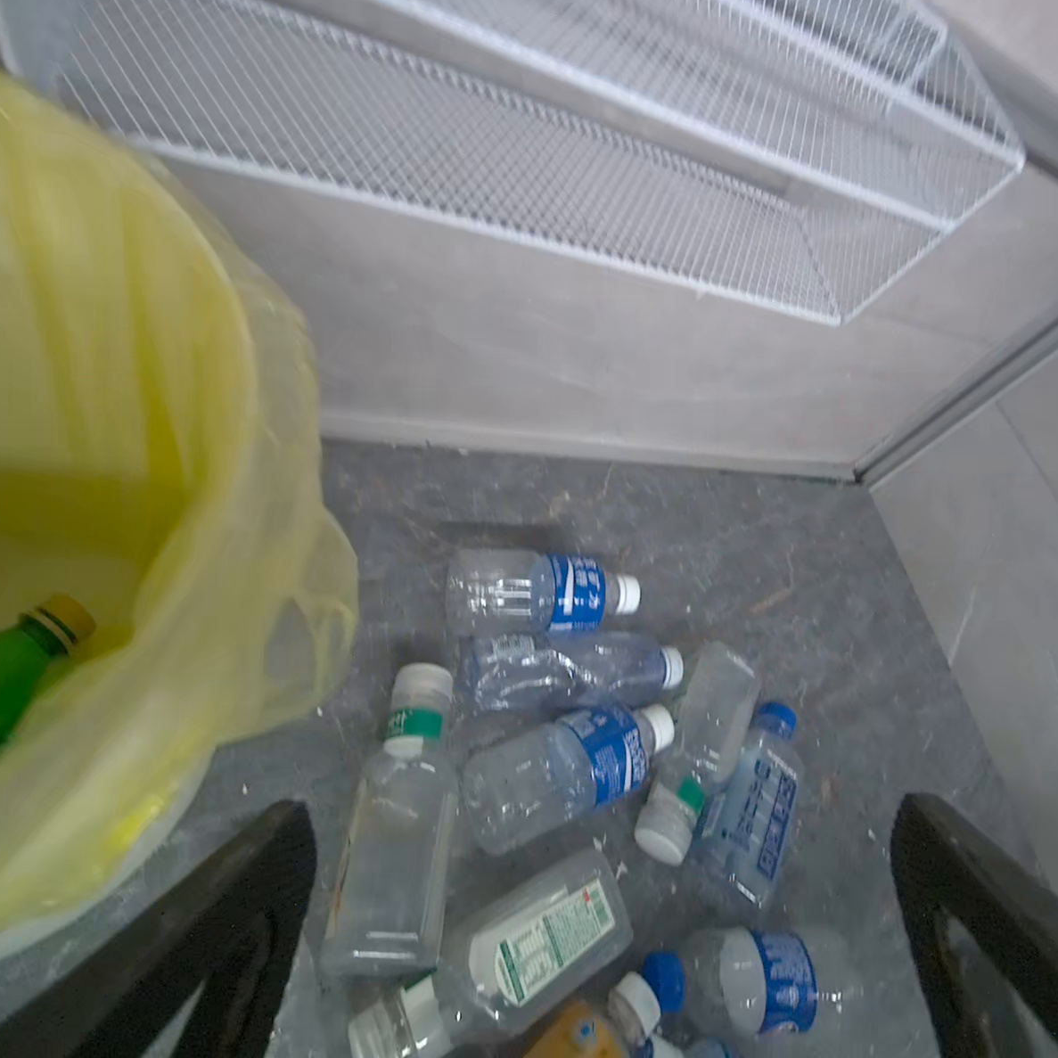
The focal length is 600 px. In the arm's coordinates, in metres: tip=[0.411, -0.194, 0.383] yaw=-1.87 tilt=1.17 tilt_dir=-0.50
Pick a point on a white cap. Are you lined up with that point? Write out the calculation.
White cap: at (627, 580)
Spot straight below the gripper: (358, 949)
Gap right in the image ~ 0.169 m
Gap up in the image ~ 0.251 m
Image right, in the arm's axes = (cos(yaw), sin(yaw)) = (cos(-1.87), sin(-1.87)) = (-0.295, -0.956)
Image up, in the arm's axes = (-sin(yaw), cos(yaw)) = (0.956, -0.295)
Move = gap right * image right + gap up * image up = 0.169 * (-0.295, -0.956) + 0.251 * (0.956, -0.295) = (0.190, -0.236) m
Goal = tip + move = (0.411, -0.194) + (0.190, -0.236) = (0.601, -0.430) m
Distance to move = sqrt(0.190**2 + (-0.236)**2) = 0.303 m
Lined up (within 0.02 m)? 0.303 >= 0.02, so no
